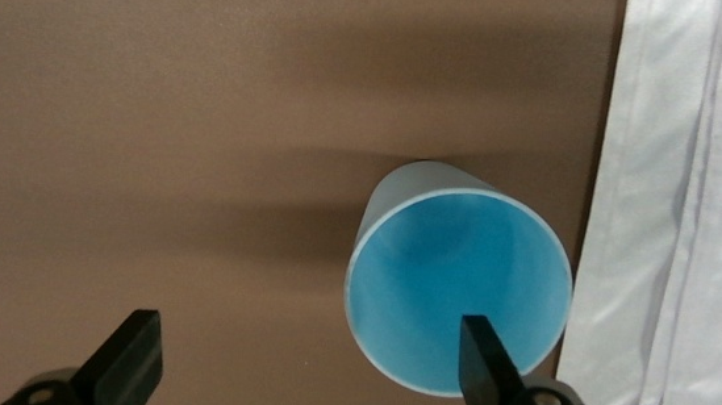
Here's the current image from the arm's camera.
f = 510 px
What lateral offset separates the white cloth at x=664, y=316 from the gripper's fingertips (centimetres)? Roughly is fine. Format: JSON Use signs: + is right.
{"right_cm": 17}
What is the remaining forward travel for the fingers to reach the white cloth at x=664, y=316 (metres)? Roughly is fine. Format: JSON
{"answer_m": 0.09}
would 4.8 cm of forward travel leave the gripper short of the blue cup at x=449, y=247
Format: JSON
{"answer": true}
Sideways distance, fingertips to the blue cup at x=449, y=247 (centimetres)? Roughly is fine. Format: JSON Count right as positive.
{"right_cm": 6}
